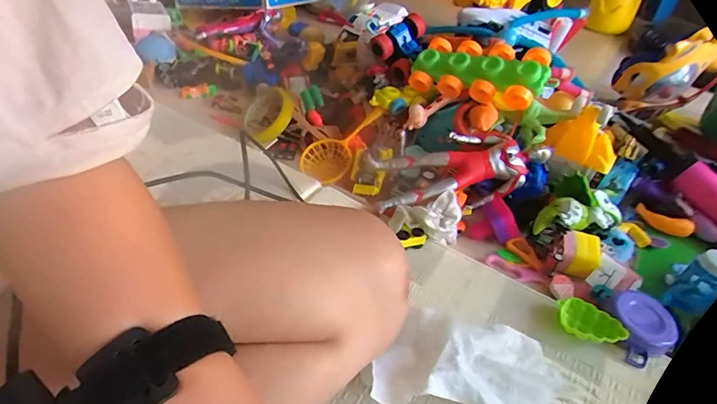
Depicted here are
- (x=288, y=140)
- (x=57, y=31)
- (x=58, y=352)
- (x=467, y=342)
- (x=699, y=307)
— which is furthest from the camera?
(x=288, y=140)

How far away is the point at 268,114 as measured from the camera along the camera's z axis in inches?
27.03

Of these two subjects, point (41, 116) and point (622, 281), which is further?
point (622, 281)

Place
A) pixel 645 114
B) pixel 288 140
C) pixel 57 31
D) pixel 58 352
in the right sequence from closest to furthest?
pixel 57 31 → pixel 58 352 → pixel 288 140 → pixel 645 114

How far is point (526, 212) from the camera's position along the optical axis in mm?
580

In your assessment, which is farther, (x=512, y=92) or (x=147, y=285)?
(x=512, y=92)

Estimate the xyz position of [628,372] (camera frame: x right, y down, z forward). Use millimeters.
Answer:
(261, 165, 404)

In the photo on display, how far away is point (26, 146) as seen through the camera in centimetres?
19.0

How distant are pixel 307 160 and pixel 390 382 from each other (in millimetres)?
375

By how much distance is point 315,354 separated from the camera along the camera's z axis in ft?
0.886

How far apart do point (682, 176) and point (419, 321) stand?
452 mm

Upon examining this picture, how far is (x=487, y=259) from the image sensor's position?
520 mm

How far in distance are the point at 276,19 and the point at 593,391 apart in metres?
0.908

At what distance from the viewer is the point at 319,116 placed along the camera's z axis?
0.671 metres

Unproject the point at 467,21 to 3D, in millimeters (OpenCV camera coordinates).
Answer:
(200, -332, 771)

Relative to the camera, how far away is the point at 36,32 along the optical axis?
17.5cm

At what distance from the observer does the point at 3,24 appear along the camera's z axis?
0.167 meters

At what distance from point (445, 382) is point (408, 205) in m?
0.236

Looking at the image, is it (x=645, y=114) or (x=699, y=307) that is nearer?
(x=699, y=307)

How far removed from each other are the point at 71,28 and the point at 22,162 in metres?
0.066

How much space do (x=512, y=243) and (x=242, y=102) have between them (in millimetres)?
504

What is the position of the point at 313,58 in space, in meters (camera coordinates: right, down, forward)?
(-0.079, -0.253, 0.740)

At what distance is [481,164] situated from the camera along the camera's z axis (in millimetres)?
547
